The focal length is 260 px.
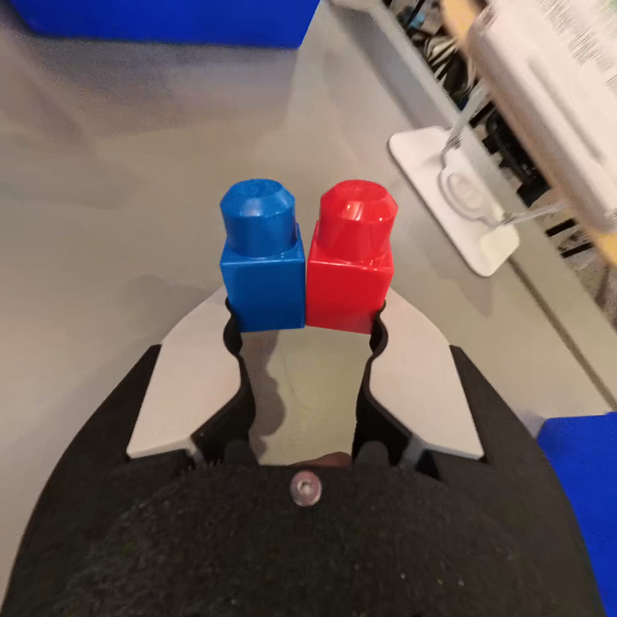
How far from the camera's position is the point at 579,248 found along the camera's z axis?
1244 mm

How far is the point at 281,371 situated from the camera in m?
0.185

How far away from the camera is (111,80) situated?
0.657ft

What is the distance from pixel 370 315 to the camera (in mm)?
108

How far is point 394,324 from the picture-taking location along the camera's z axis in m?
0.099

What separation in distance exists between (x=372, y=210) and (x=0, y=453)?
19.1cm

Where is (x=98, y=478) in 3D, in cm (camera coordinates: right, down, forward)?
(-4.4, 3.5, 5.4)

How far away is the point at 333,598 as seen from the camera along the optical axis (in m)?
0.037

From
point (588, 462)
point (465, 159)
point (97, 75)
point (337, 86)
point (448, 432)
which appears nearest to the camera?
point (448, 432)

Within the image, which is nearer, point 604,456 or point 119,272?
point 119,272

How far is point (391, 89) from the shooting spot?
396 millimetres

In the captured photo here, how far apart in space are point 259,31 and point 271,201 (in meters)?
0.319

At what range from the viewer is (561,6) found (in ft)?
0.662

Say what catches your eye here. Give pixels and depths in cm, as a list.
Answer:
- blue block [263, 267]: 9.5 cm
- red block [349, 267]: 9.3 cm

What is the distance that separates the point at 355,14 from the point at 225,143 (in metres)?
0.420

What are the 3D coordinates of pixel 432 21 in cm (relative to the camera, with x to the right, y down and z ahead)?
(129.6, -300.8, 271.5)

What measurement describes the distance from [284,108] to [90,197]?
0.212 m

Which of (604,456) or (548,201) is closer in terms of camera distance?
(604,456)
